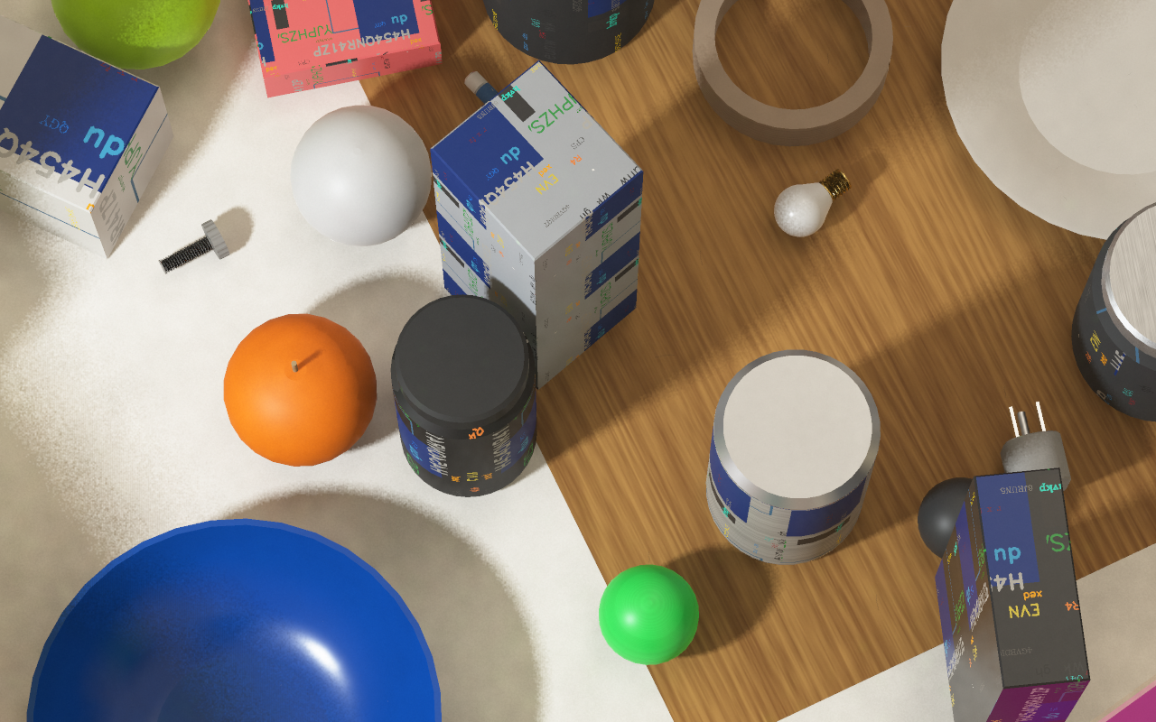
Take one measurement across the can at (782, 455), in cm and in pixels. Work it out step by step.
Physical size ≈ 7.2 cm
Edges: (711, 445), (871, 469)
Size in pixels = √((871 − 711)² + (469 − 445)²) = 162 px
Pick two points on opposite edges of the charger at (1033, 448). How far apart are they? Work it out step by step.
Physical size ≈ 2.9 cm
Edges: (1001, 457), (1061, 442)
Size in pixels = √((1061 − 1001)² + (457 − 442)²) = 62 px
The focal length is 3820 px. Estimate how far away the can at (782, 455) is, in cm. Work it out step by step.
Depth = focal length × physical size ÷ size in pixels = 3820 × 7.2 ÷ 162 = 169.8 cm
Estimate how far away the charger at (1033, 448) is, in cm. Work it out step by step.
Depth = focal length × physical size ÷ size in pixels = 3820 × 2.9 ÷ 62 = 178.7 cm
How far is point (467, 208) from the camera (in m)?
1.661
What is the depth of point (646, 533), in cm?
178.9
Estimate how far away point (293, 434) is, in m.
1.746
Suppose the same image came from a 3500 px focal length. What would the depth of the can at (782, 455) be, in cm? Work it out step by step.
Depth = focal length × physical size ÷ size in pixels = 3500 × 7.2 ÷ 162 = 155.6 cm
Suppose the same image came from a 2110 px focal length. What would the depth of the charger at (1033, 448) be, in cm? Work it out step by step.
Depth = focal length × physical size ÷ size in pixels = 2110 × 2.9 ÷ 62 = 98.7 cm
